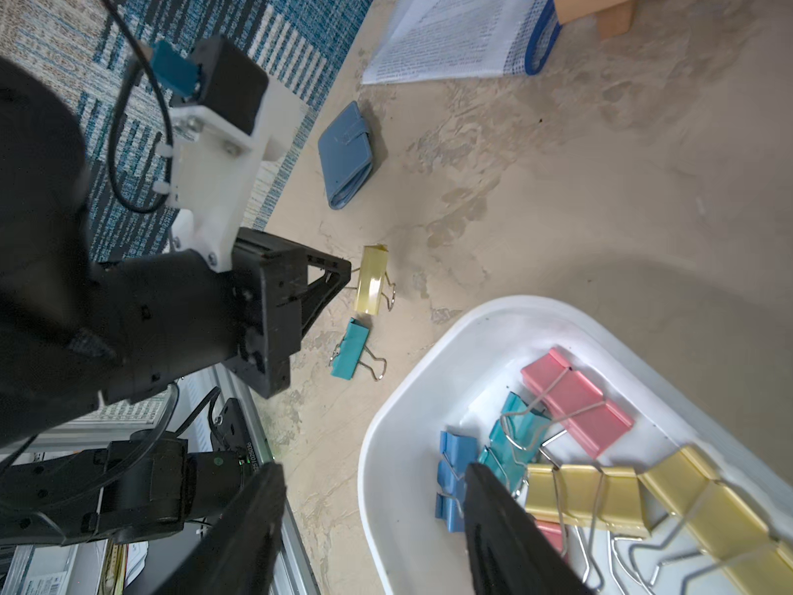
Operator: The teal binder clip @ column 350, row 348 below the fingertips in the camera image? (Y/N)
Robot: N.
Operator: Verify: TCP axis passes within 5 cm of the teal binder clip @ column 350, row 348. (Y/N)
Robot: N
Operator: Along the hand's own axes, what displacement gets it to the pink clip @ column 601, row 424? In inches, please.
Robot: The fingertips will meet the pink clip @ column 601, row 424 after a gripper-frame move of 4.6 in to the right, 1.7 in down and 2.5 in forward.
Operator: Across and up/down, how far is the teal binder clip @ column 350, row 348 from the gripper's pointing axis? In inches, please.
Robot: You'd move 0.9 in to the left and 3.7 in down.
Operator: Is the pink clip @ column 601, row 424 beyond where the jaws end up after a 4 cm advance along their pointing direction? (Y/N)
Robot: Y
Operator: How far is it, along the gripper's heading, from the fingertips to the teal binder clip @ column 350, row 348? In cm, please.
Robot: The teal binder clip @ column 350, row 348: 19.7 cm.
